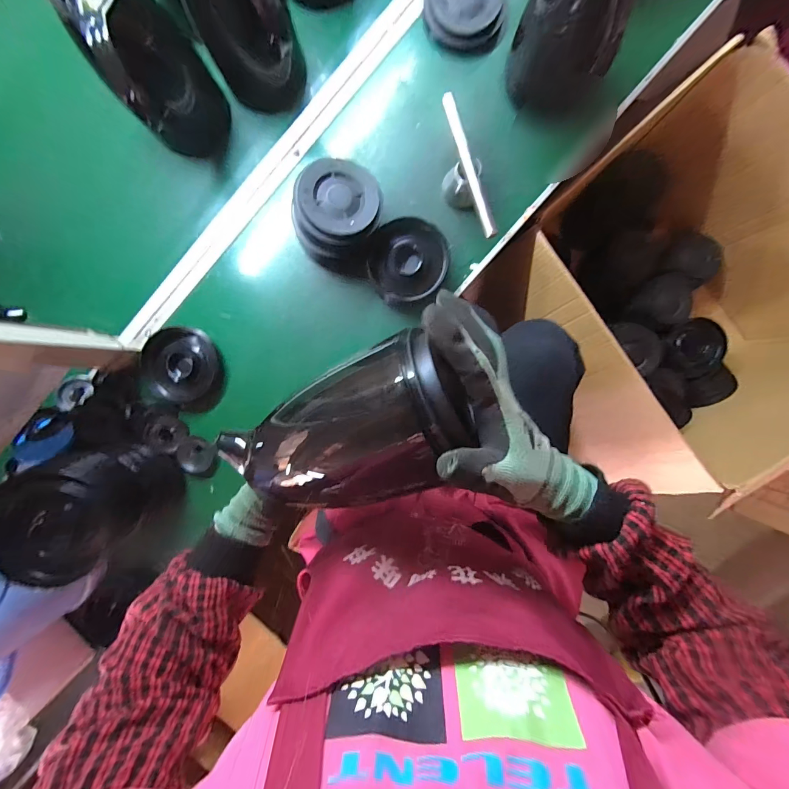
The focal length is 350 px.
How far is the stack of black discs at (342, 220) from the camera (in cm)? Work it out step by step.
Edges: (336, 158), (336, 271)
Physical size ≈ 16.5 cm
Size in pixels = 271 − 158 = 113 px
Depth = focal length × physical size ÷ size in pixels = 350 × 16.5 ÷ 113 = 51.1 cm
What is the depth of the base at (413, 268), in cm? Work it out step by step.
Edges: (405, 216), (405, 307)
Physical size ≈ 13.9 cm
Size in pixels = 307 − 216 = 91 px
Depth = focal length × physical size ÷ size in pixels = 350 × 13.9 ÷ 91 = 53.5 cm
